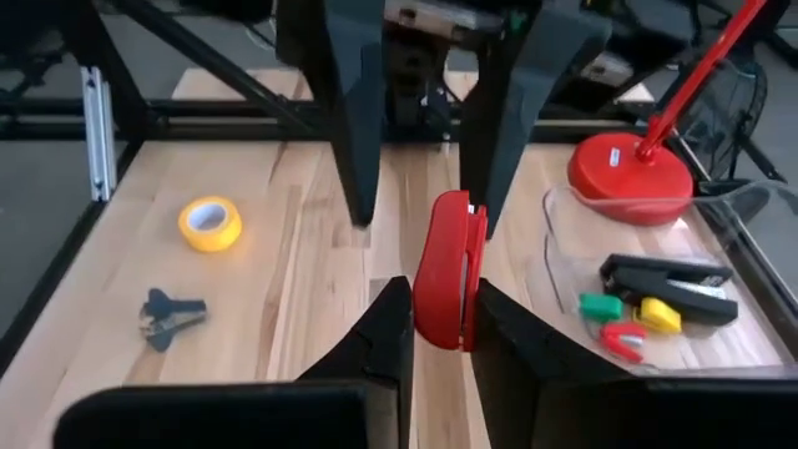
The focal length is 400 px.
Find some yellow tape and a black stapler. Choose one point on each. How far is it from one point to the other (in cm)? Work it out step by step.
Yellow tape: pixel (208, 223), depth ≈ 45.9 cm
Black stapler: pixel (636, 276), depth ≈ 40.0 cm
Difference in the image plane ≈ 45.9 cm
Depth difference = 45.9 − 40.0 = 5.9 cm
Distance = √(difference in the image plane² + depth difference²) = √(45.9² + 5.9²) = 46.3 cm
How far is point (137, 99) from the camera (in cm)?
51.8
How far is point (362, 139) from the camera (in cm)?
11.5
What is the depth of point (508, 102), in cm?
12.9
